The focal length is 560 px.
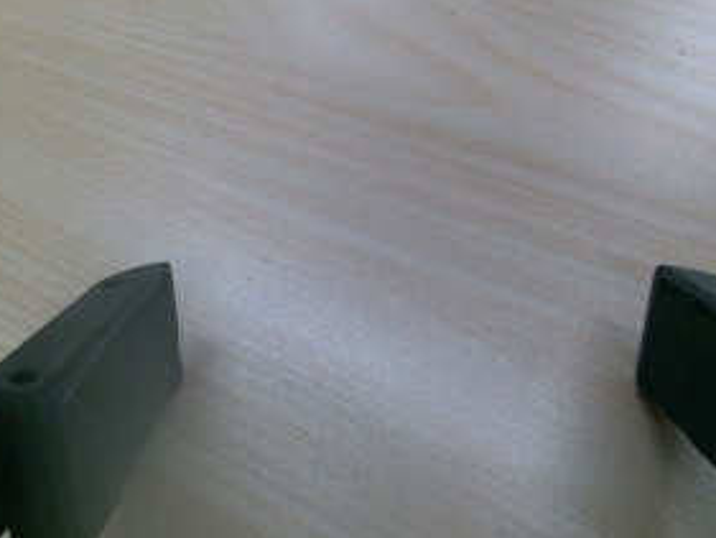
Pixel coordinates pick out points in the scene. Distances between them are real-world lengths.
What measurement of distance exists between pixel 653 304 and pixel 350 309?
5.3 cm

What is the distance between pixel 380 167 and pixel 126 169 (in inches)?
2.27

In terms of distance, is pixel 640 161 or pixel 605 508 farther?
pixel 640 161

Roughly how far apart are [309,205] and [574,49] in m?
0.082

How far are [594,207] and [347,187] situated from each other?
2.12 inches

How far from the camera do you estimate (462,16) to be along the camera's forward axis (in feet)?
0.483

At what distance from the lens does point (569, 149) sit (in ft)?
0.416

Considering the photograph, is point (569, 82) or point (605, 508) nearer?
point (605, 508)

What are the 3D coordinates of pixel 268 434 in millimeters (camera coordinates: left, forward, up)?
(16, 98, -29)

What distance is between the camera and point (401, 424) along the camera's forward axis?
9.9 cm

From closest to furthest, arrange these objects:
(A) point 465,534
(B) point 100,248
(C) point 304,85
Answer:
(A) point 465,534
(B) point 100,248
(C) point 304,85

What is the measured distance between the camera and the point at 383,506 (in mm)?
93

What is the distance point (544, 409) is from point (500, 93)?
0.251 feet

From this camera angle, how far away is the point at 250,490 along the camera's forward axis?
94mm

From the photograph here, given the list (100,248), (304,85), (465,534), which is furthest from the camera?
(304,85)

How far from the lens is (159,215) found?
119 millimetres

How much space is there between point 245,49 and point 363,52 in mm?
30

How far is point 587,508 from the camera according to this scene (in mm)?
93

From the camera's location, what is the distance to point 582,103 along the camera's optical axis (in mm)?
133

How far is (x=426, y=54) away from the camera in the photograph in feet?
0.461

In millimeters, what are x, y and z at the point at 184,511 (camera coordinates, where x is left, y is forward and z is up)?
(29, 93, -40)

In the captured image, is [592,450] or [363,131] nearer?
[592,450]

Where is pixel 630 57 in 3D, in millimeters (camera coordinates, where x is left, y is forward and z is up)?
(-70, 140, 54)
